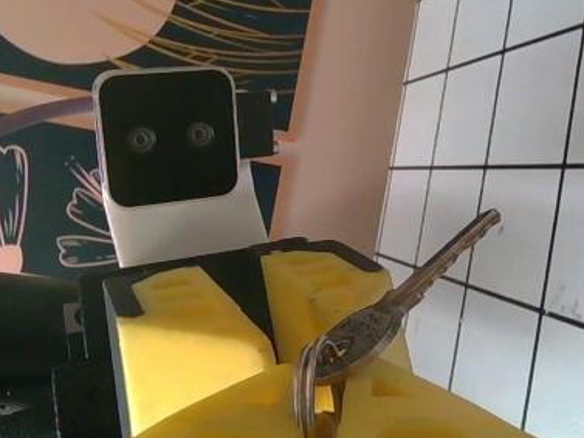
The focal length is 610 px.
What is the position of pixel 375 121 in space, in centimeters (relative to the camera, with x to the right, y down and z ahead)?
(10.6, -12.4, 76.7)

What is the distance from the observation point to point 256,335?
12.2 centimetres

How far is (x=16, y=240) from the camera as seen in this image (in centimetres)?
69.1

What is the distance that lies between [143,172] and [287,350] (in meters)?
0.073

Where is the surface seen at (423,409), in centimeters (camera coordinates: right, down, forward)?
(1.6, 2.3, 7.6)

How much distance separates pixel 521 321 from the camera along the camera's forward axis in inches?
17.17

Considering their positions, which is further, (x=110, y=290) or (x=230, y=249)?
(x=230, y=249)

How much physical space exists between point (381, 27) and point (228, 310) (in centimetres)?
69.3

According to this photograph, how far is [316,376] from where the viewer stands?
0.086 metres

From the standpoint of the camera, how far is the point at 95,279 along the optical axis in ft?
0.600

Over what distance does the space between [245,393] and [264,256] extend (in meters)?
0.096

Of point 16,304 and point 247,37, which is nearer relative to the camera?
point 16,304

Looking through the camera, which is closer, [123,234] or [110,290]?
[110,290]

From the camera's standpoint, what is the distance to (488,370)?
46.5 cm

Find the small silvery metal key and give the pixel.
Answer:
(397,314)

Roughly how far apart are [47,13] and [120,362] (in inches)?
25.49

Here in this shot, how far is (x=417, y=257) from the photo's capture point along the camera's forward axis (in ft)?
1.993

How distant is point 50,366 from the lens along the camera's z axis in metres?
0.240
